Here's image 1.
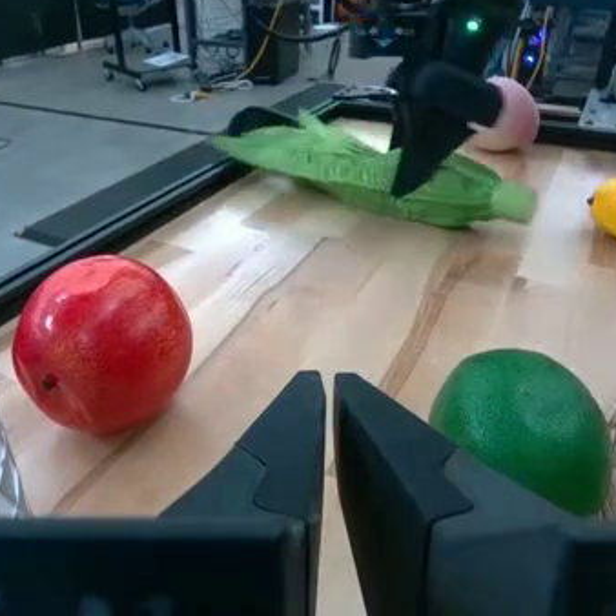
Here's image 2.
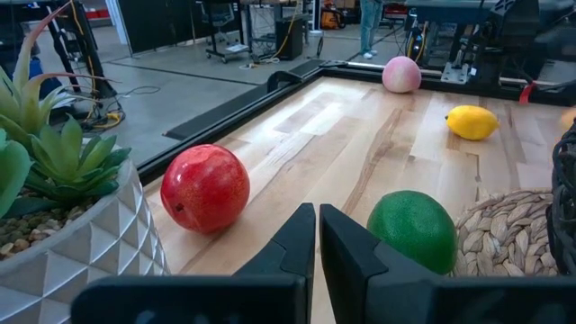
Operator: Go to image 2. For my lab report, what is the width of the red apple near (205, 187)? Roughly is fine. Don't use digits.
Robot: Eight centimetres
